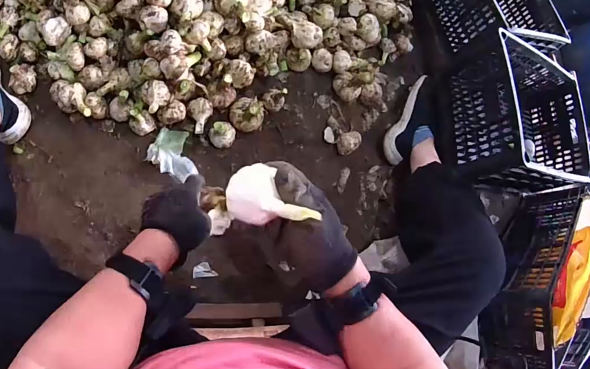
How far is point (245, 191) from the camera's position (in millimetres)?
333

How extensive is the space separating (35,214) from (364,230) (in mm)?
673

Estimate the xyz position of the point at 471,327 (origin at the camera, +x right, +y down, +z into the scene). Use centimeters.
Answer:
(40.7, 32.0, 67.8)

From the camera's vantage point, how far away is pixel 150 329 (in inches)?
13.01

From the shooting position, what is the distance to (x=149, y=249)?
1.129 feet

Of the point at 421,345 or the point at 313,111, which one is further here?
the point at 313,111

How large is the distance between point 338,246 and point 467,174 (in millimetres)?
461

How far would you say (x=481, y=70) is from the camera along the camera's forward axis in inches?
27.72

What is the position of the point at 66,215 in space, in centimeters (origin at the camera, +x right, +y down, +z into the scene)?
(-40.4, 6.3, 53.6)

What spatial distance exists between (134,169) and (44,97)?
0.237 metres

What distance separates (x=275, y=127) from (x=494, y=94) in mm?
480

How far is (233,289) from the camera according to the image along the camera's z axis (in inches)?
26.07

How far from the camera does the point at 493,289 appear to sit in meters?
0.469

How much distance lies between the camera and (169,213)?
37.8cm

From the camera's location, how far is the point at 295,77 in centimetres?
73.9

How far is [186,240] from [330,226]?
157mm

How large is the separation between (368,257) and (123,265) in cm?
52.7

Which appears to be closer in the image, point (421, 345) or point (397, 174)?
point (421, 345)

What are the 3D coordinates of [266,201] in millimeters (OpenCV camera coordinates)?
(-26, 15, 325)

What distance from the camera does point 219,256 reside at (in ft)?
2.151
